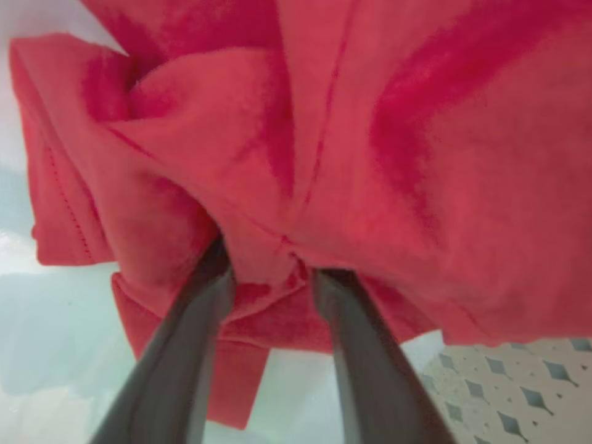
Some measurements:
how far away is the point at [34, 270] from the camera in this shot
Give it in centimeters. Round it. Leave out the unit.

10

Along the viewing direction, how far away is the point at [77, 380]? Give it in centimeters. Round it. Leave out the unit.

11

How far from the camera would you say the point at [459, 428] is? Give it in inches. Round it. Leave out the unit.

5

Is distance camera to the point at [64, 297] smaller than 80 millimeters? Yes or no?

No

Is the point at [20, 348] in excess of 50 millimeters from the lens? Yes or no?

Yes

